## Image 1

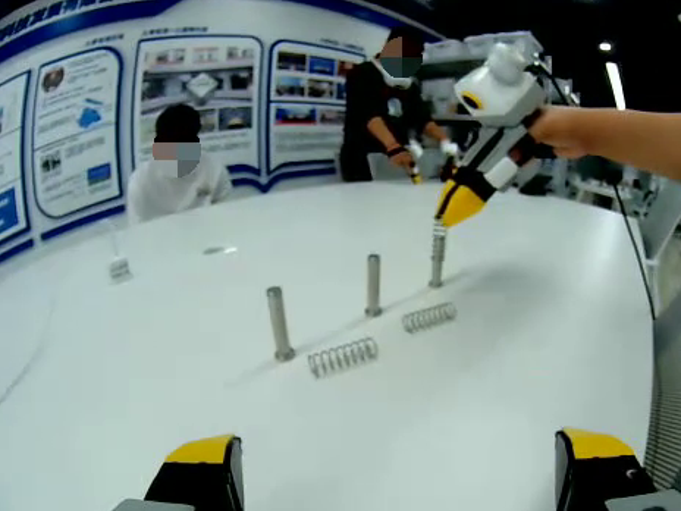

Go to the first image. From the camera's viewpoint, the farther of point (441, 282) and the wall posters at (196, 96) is the wall posters at (196, 96).
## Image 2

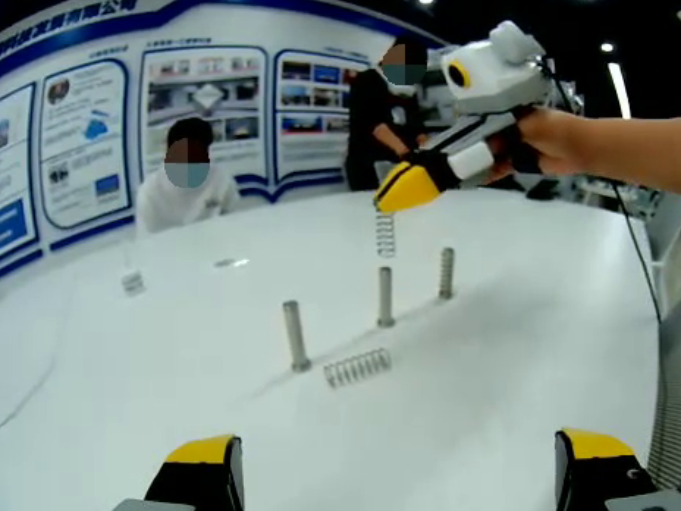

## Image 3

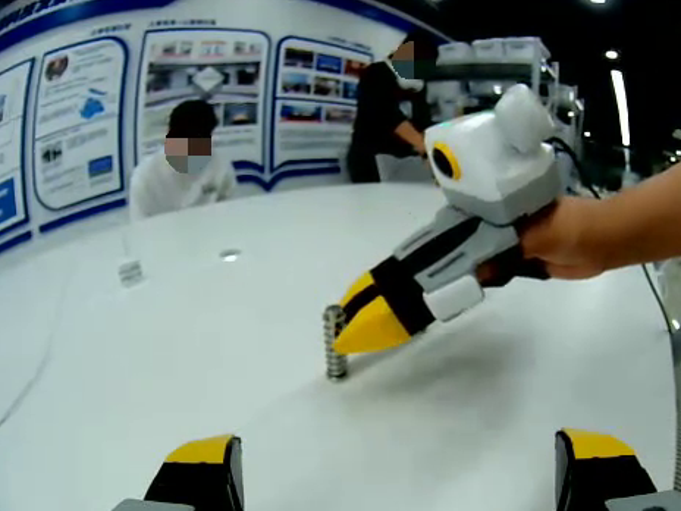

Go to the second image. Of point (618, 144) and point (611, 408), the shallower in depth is point (611, 408).
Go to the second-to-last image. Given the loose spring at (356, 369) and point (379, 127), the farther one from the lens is point (379, 127).
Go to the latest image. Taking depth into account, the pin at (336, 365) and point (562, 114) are 3.636m apart.
